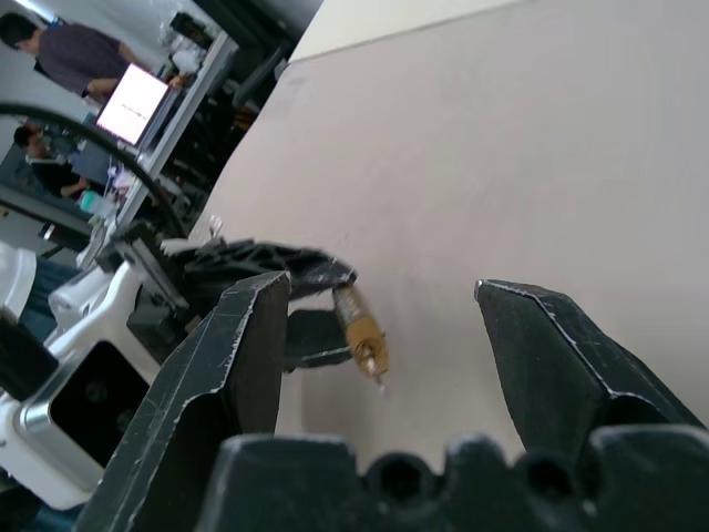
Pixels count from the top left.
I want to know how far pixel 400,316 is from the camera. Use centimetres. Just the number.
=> 22
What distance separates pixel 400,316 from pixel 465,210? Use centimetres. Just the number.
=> 6
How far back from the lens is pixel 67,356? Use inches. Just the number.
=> 6
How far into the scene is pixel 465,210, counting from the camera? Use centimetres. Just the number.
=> 22
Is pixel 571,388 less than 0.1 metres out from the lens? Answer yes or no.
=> yes
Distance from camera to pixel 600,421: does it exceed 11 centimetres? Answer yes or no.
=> no
